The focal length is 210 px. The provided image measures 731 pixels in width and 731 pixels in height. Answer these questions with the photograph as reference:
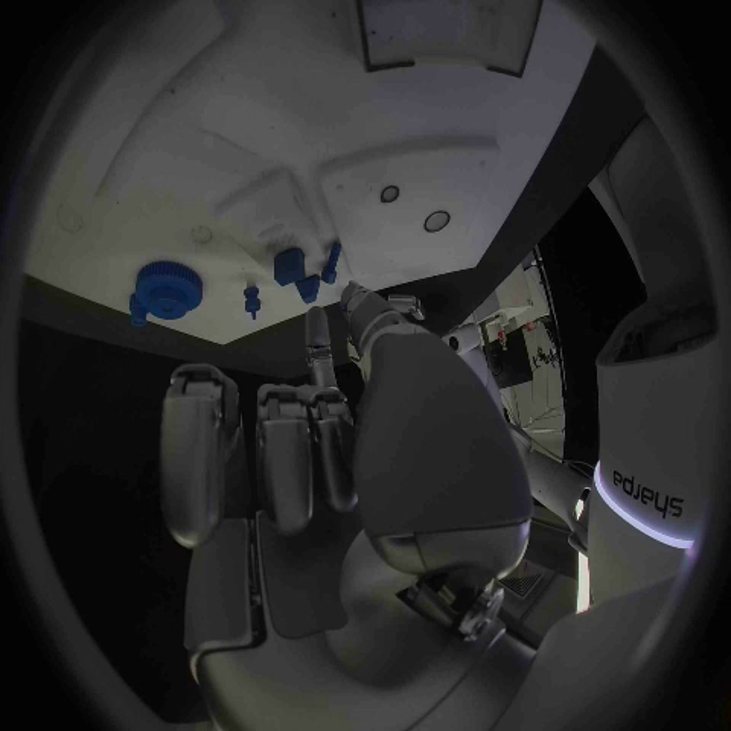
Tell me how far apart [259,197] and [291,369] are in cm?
50.7

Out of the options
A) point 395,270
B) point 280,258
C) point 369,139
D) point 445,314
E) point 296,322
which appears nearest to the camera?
point 369,139

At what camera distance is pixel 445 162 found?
9.3 cm

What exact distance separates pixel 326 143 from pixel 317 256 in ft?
0.266

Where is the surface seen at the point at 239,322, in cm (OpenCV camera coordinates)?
(-15.4, -4.2, 23.2)

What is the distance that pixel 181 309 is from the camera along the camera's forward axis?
132 millimetres

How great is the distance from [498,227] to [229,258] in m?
0.247

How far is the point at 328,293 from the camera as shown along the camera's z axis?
0.753ft

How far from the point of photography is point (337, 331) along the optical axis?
1.210 feet

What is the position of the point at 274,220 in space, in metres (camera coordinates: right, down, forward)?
(-0.055, -0.073, 0.111)

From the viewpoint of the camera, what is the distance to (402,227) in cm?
14.4

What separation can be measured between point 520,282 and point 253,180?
1854mm

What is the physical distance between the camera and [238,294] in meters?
0.181

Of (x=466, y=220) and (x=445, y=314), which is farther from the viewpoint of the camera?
(x=445, y=314)

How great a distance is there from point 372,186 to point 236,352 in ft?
1.101

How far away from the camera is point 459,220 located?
141mm

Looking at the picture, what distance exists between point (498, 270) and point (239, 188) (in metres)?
0.325

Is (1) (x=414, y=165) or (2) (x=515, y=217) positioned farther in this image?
(2) (x=515, y=217)

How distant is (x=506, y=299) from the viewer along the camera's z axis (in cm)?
125.6

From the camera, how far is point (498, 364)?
4.717ft

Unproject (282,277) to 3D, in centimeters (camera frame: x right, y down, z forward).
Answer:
(-5.8, -5.1, 14.0)

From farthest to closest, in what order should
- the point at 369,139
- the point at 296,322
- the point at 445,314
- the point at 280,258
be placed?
1. the point at 445,314
2. the point at 296,322
3. the point at 280,258
4. the point at 369,139

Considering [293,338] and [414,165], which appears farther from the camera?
[293,338]
